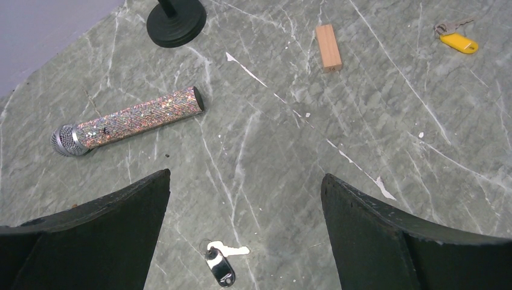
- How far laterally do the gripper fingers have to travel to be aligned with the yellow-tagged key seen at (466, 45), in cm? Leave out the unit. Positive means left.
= -28.7
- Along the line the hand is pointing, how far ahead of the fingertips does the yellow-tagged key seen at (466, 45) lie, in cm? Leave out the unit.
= 24.5
